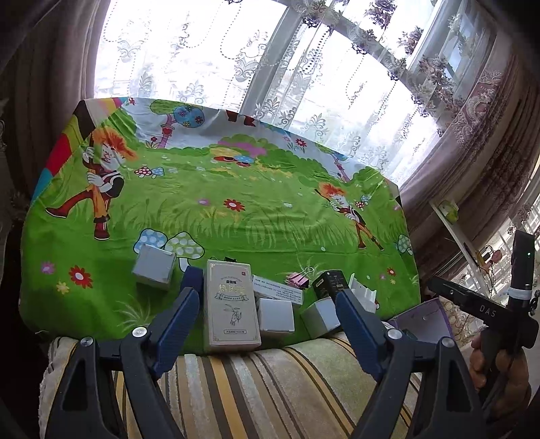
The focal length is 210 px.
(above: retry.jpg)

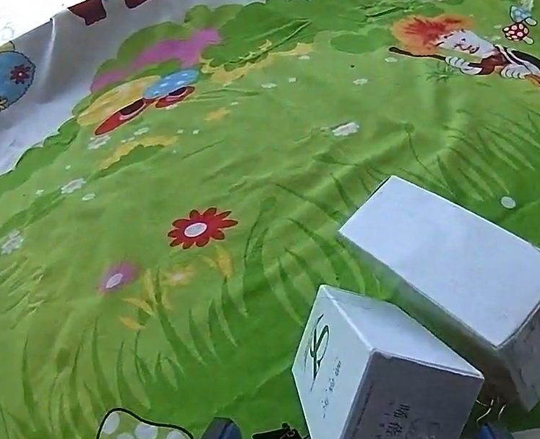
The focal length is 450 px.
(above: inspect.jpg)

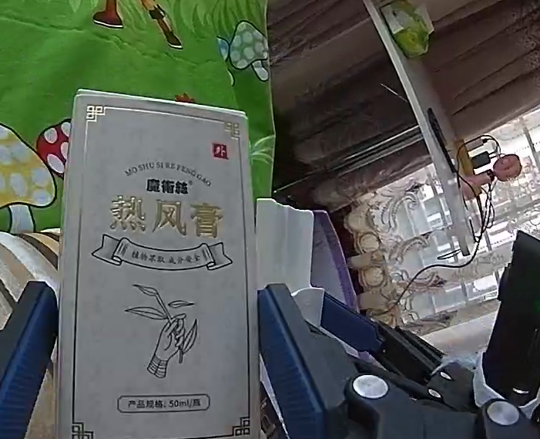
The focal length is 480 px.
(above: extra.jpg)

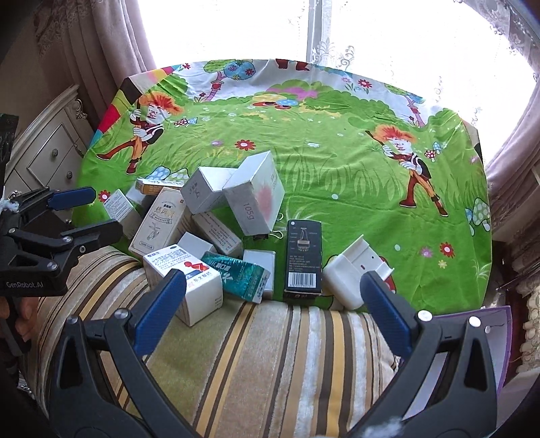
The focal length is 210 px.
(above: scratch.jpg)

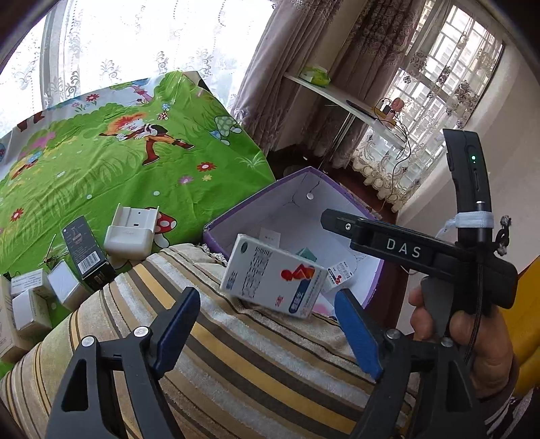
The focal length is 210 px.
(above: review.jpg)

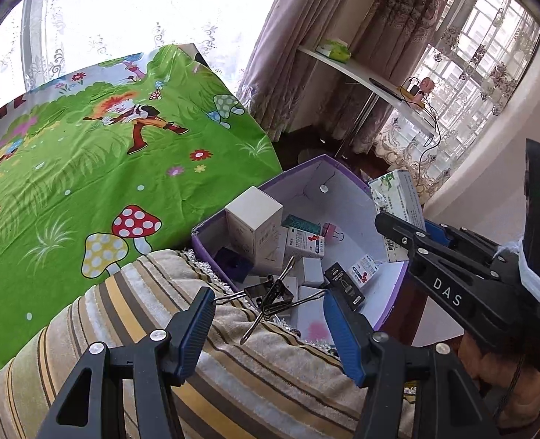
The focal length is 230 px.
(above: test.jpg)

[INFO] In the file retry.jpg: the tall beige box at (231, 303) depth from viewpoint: 200 mm.
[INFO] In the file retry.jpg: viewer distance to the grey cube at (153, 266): 205 mm.
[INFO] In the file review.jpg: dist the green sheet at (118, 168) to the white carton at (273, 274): 336 mm.
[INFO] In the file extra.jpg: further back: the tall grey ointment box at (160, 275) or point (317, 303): Point (317, 303).
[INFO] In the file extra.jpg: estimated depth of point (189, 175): 119 mm.
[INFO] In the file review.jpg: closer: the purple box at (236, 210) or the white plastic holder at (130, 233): The white plastic holder.
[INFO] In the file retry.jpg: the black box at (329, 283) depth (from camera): 289 mm.
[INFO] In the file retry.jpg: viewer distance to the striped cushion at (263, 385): 143 mm.
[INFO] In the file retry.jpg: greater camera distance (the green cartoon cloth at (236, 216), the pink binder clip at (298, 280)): The green cartoon cloth.
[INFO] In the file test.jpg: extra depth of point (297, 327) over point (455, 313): 216 mm.
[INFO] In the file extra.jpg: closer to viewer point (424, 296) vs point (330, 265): Point (330, 265).
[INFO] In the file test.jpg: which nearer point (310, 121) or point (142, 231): Point (142, 231).
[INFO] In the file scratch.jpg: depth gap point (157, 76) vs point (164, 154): 68 mm.
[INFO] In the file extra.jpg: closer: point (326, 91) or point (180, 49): Point (180, 49).
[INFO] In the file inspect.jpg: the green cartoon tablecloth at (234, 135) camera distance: 328 mm.
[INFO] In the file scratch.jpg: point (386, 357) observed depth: 136 mm.
